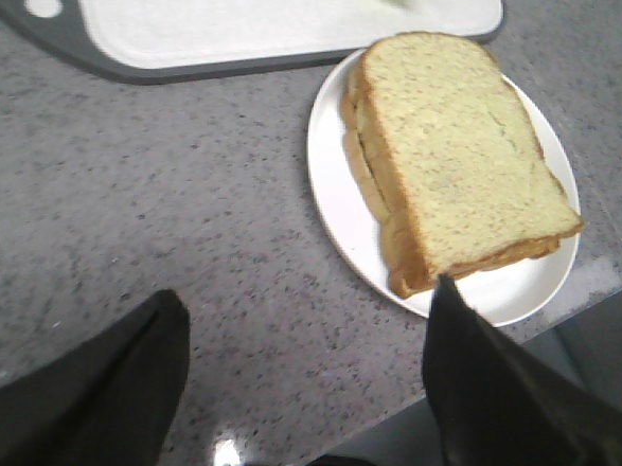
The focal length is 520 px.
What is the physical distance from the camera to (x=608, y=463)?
62 mm

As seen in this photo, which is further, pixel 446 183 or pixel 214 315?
pixel 446 183

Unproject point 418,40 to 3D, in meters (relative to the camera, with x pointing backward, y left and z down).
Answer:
(-0.299, -0.062, -0.112)

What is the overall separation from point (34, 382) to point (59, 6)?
0.821ft

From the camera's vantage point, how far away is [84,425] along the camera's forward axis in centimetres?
7.4

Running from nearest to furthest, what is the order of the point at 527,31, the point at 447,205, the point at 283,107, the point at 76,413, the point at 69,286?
1. the point at 76,413
2. the point at 69,286
3. the point at 447,205
4. the point at 283,107
5. the point at 527,31

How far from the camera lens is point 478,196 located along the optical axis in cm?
27.3

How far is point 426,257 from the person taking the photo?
0.254 metres

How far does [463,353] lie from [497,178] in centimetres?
20.3

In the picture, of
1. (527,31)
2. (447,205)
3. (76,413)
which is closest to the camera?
(76,413)

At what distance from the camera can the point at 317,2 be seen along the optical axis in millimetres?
331

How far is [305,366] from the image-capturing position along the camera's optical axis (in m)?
0.255

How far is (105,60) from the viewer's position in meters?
0.267

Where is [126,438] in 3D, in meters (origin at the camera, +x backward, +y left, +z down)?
(-0.087, 0.030, 0.033)

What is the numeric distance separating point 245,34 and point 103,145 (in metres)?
0.107

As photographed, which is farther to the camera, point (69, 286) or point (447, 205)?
point (447, 205)

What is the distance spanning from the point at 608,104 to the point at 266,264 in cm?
32.1

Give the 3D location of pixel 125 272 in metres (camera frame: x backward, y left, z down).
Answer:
(-0.241, 0.085, 0.018)

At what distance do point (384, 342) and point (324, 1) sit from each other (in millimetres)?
218

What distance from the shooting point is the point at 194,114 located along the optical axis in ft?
0.919

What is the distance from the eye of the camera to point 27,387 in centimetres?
7.6

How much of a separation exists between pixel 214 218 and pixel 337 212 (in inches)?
2.63

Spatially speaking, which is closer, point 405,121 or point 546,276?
point 405,121
